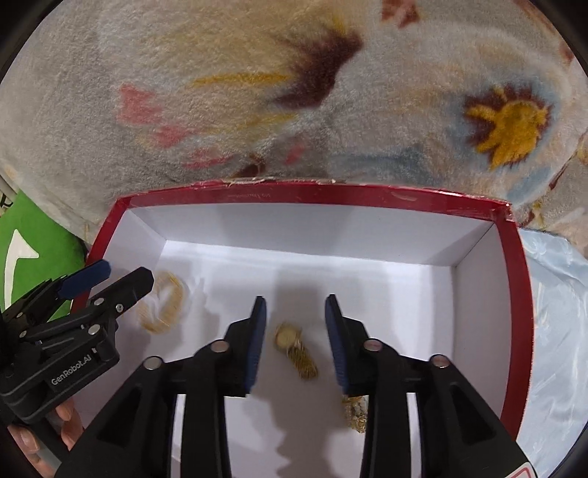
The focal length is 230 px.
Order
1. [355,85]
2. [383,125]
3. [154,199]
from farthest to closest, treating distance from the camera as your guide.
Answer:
[154,199] > [383,125] > [355,85]

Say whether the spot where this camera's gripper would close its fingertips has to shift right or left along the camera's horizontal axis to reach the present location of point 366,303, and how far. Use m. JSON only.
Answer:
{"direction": "right", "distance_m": 0.054}

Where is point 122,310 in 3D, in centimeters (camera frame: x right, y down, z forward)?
(-10.3, 3.7, 10.3)

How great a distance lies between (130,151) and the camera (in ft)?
0.47

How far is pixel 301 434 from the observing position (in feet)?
0.42

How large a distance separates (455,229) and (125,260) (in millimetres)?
294

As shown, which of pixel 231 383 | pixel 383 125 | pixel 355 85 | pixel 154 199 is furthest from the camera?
pixel 154 199

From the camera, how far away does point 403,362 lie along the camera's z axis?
0.223 ft

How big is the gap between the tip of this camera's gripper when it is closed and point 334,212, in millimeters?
62

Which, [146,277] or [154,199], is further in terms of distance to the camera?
[154,199]

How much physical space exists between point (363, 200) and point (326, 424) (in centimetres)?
15.7

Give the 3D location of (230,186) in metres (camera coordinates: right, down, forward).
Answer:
(-0.040, -0.038, 0.135)

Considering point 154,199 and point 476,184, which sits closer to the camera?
point 476,184

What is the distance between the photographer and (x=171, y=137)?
0.13 meters

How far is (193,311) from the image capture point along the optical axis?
0.644 ft

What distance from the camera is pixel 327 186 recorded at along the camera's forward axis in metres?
0.12

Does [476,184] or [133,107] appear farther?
[476,184]

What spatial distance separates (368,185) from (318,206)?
0.04 meters

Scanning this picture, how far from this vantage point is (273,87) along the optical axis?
0.318 feet

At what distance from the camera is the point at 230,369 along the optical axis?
0.229ft

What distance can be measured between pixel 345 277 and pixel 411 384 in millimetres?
120

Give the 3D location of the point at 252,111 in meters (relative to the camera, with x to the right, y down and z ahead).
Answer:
(-0.024, -0.077, 0.111)

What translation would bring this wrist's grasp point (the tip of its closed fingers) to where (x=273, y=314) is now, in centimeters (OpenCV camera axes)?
(-1.9, 1.9, 5.2)

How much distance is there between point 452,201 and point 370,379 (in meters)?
0.10

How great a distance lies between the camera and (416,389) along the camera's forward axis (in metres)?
0.06

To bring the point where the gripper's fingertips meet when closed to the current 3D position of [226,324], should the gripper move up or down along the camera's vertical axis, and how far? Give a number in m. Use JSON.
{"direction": "down", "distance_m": 0.031}

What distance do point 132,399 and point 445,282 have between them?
209 millimetres
